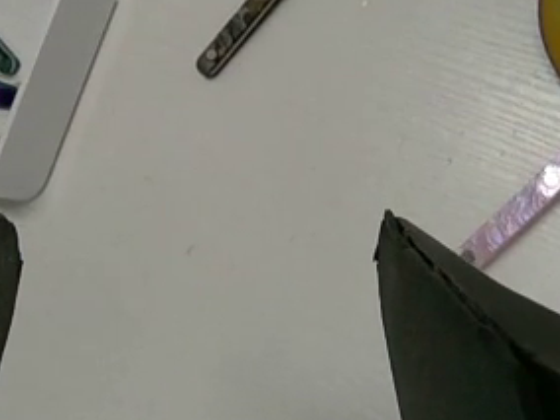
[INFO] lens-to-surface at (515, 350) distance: 0.088 metres
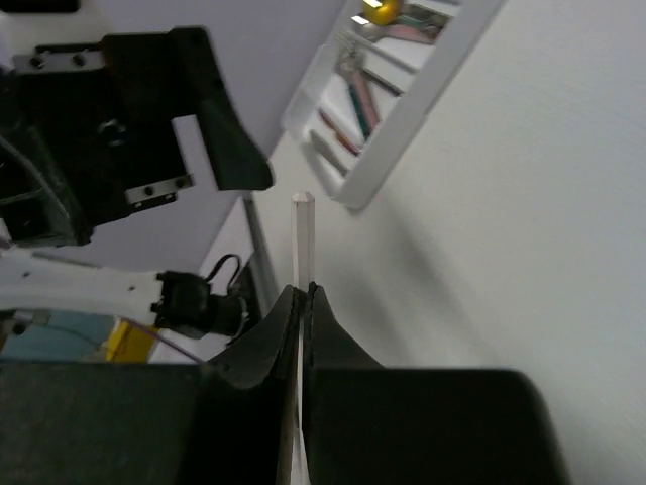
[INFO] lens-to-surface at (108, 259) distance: 0.859 metres
